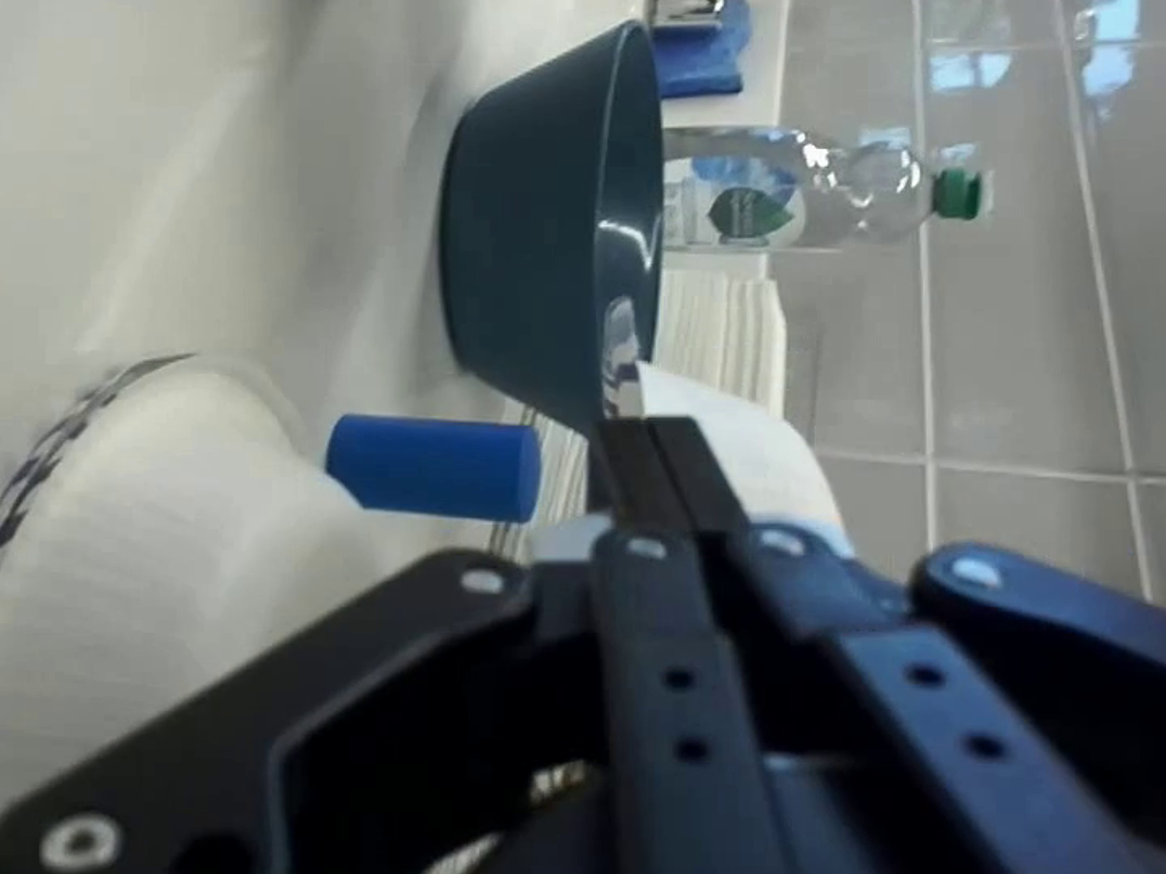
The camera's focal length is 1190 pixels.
What's the grasp width for the short blue cylinder in millimeters? Number only.
28
How much length does the short blue cylinder have in millimeters? Number only.
65
Depth to the short blue cylinder, please. Report lengths in millimeters. Number only.
351
